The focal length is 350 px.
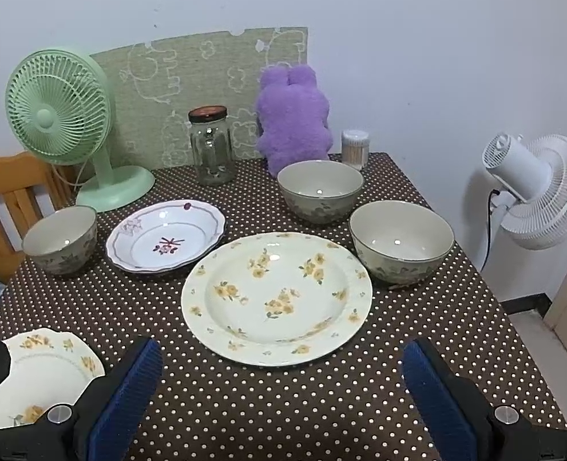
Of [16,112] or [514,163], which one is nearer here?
[16,112]

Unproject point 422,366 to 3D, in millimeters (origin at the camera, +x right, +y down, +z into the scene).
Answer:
(43, 41, 97)

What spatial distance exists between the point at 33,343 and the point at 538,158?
3.113ft

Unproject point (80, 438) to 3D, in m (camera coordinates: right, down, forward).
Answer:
(-0.047, 0.047, 0.061)

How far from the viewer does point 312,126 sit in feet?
2.049

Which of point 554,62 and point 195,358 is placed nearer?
point 195,358

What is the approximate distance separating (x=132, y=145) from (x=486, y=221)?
3.138 feet

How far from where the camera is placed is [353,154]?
659 mm

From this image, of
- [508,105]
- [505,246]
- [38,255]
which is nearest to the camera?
[38,255]

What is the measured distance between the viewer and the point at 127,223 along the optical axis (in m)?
0.500

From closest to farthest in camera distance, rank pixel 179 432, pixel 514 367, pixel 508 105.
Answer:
pixel 179 432 < pixel 514 367 < pixel 508 105

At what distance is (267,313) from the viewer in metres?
0.375

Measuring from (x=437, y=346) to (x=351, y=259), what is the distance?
0.142 meters

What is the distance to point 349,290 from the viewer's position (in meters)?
0.365

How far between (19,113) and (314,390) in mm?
602

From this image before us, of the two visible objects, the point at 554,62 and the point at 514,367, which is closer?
the point at 514,367

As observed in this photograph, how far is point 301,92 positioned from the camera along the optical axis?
2.046 ft

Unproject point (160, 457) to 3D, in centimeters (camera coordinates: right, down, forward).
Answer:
(-10.5, 19.2, 24.3)

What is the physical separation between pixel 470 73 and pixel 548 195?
0.326 m

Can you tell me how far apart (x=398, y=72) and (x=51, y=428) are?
0.784 metres

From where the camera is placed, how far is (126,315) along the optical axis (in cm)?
38.4

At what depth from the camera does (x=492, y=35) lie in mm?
622

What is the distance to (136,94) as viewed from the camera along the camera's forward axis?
648mm
